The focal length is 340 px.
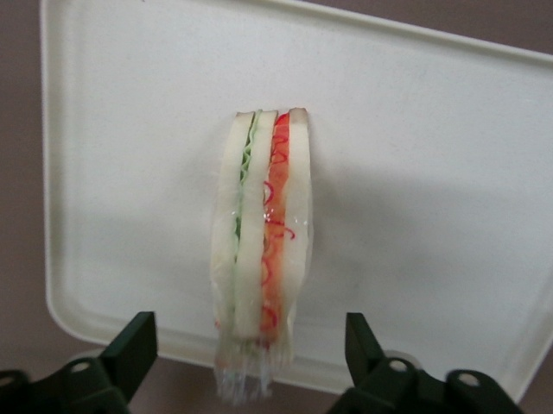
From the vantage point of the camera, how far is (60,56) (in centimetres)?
21.3

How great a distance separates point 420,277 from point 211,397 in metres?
0.205

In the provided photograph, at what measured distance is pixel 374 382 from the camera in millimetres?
98

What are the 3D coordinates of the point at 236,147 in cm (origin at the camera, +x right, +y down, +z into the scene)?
(-2.4, -3.6, 18.9)

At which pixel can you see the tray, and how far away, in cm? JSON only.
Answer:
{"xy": [432, 173], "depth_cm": 22.0}

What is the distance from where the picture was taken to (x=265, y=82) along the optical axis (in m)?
0.210

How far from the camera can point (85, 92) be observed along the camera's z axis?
0.220 meters

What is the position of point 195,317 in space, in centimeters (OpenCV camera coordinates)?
(-6.6, 8.5, 26.7)

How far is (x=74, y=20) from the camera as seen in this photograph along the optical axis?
0.678 ft

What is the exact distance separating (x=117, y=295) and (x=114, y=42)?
0.604 ft

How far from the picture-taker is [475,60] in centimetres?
19.8

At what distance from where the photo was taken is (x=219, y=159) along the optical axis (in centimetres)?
22.7

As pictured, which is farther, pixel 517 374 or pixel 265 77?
pixel 517 374

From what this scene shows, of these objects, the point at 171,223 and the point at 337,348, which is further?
the point at 337,348

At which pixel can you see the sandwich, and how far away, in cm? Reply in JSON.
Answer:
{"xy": [264, 229], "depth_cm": 15.8}

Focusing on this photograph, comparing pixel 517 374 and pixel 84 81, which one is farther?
pixel 517 374

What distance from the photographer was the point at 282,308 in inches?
6.09

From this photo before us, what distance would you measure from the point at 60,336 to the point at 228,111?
9.41 inches

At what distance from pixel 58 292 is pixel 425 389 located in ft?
0.896
